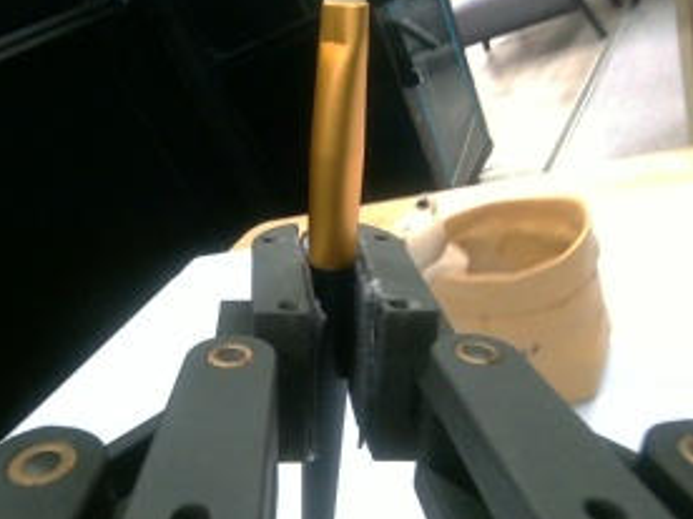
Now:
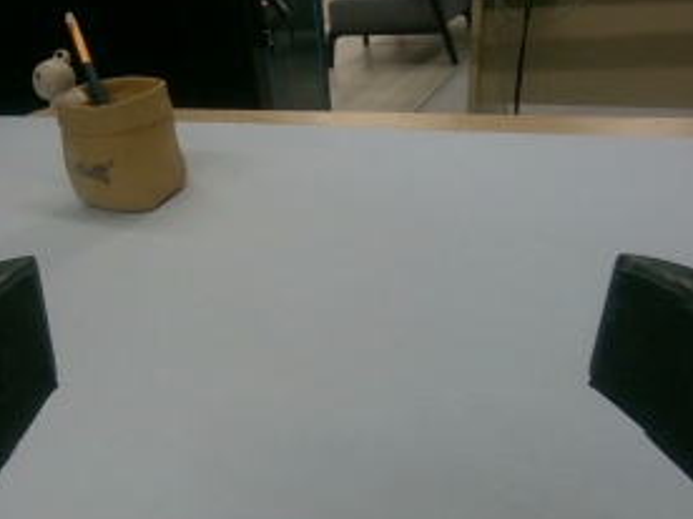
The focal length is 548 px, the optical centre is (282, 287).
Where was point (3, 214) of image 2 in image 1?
hidden
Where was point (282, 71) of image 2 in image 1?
[430, 99]
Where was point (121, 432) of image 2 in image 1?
out of view
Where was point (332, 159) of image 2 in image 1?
out of view
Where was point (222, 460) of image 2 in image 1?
out of view
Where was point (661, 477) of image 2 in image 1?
out of view
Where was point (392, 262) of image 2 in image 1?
out of view
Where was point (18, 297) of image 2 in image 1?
on the gripper
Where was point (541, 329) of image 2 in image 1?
out of view
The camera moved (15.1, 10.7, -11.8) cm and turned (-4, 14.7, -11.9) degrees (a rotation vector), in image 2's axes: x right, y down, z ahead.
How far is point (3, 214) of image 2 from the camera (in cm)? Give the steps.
In image 1: hidden, so can't triangulate
Depth ≈ 42.0 cm
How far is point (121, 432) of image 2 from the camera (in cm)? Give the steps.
In image 1: out of view, so can't triangulate
Depth ≈ 21.5 cm
